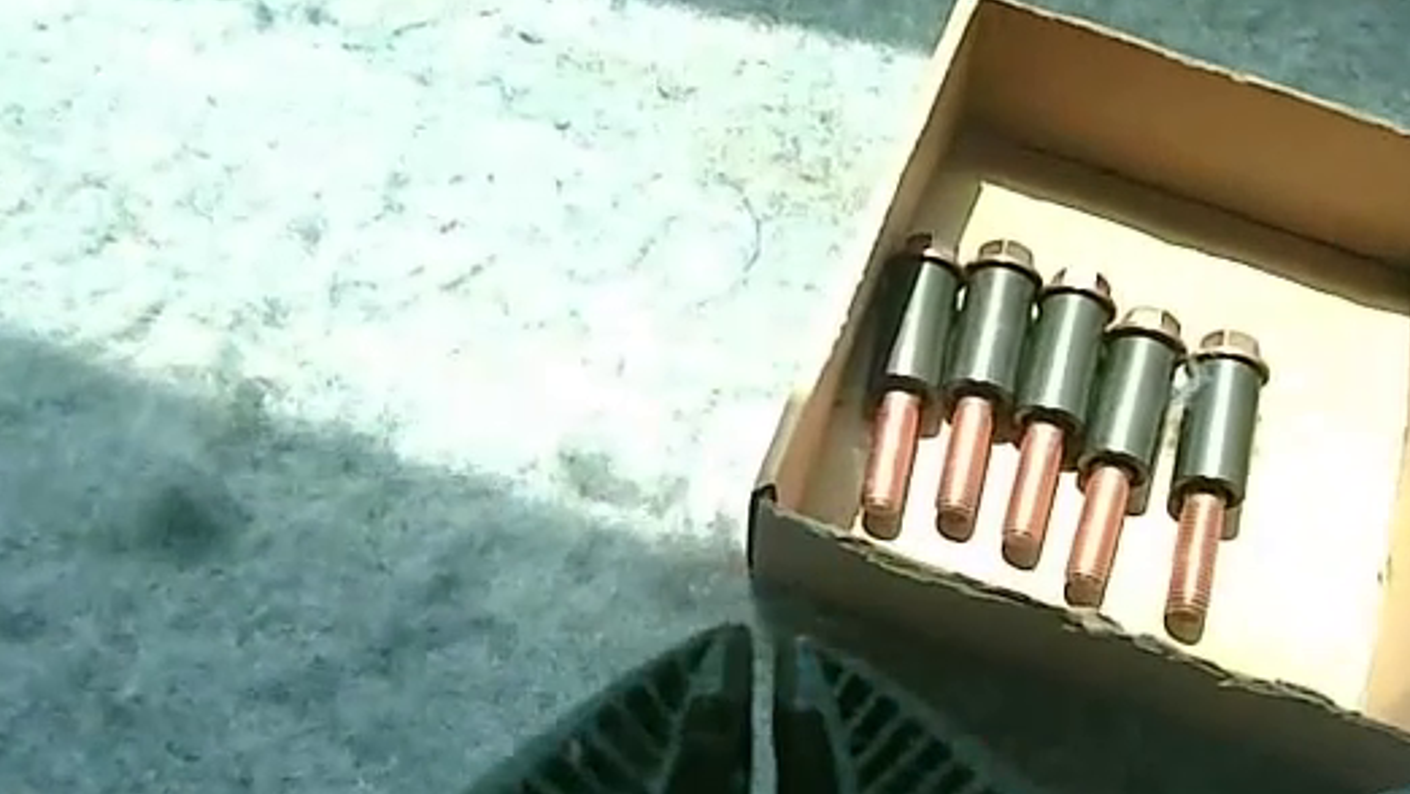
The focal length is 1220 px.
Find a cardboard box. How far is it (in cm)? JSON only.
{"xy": [1233, 201], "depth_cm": 34.4}
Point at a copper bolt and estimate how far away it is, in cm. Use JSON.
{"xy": [1106, 484], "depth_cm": 29.8}
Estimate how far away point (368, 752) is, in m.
0.260
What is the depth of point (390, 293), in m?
0.308
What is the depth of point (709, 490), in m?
0.294
